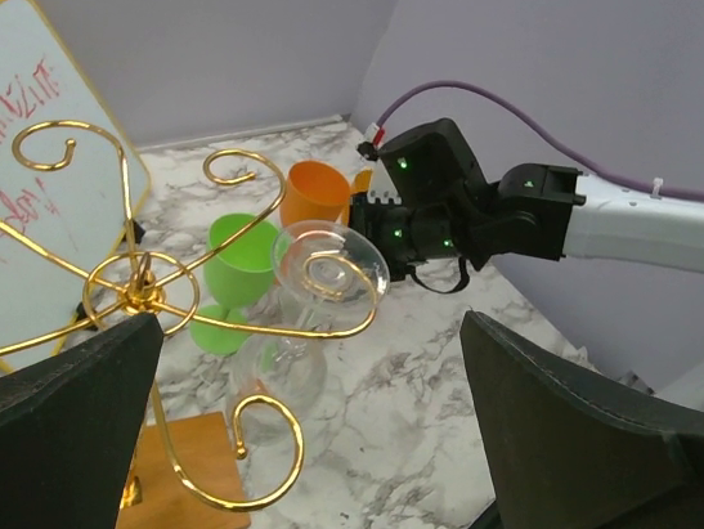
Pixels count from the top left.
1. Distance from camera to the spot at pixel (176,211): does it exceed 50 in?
nope
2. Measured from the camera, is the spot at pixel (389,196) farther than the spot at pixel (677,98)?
nope
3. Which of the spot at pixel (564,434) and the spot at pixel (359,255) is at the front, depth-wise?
spot at pixel (564,434)
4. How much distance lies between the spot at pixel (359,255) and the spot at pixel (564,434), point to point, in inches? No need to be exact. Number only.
8
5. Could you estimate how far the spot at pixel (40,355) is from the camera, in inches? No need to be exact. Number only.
20
